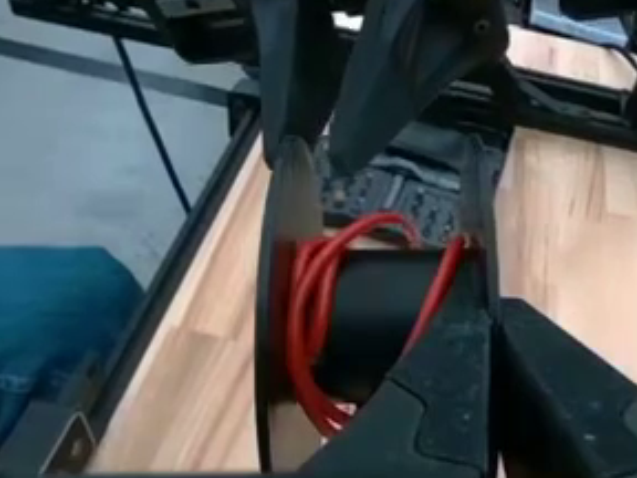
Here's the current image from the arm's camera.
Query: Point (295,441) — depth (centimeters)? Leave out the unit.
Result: 12.4
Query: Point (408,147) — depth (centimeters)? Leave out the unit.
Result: 62.7
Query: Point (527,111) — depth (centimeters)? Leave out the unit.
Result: 66.6
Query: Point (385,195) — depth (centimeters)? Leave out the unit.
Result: 57.2
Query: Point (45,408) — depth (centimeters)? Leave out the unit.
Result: 40.2
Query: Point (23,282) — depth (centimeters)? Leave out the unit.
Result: 63.6
